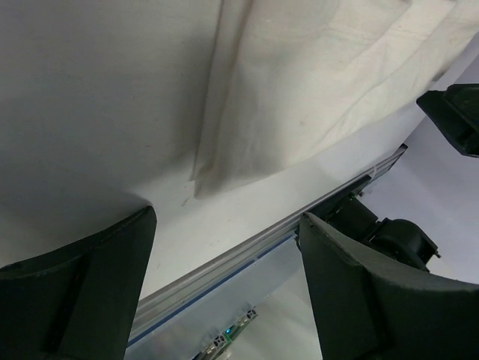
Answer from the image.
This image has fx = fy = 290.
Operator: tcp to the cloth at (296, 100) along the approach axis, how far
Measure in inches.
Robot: 1.7
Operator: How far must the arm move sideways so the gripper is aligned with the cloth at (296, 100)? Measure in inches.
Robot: 1.3 right
